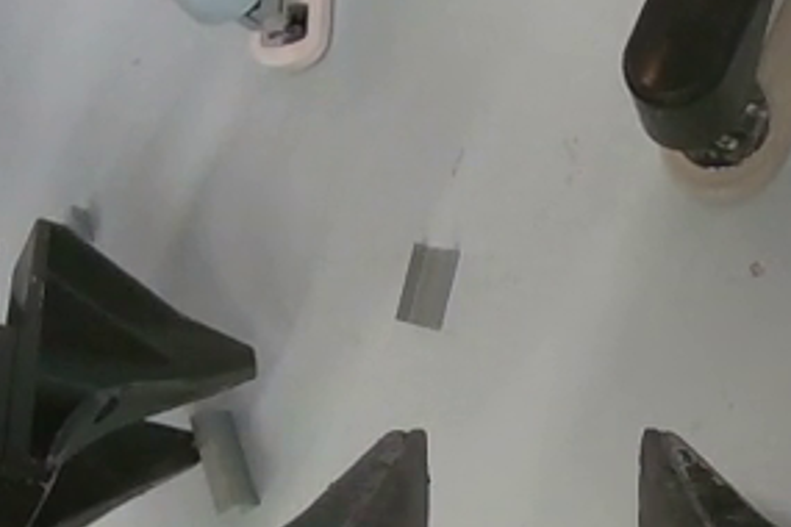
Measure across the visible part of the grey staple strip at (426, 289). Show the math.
Physical span: about 2.5 cm
Opposite edges: (418, 326), (437, 248)
Apparent span = sqrt((437 - 418)^2 + (326 - 248)^2) = 80 px
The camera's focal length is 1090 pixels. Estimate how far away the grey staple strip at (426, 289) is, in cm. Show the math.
Distance from the camera = focal length * physical span / apparent span = 1090 * 2.5 / 80 = 34.1 cm
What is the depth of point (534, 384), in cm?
32.5
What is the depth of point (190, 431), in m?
0.365
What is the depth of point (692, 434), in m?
0.302
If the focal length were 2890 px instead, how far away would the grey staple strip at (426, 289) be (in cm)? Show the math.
Distance from the camera = focal length * physical span / apparent span = 2890 * 2.5 / 80 = 90.3 cm
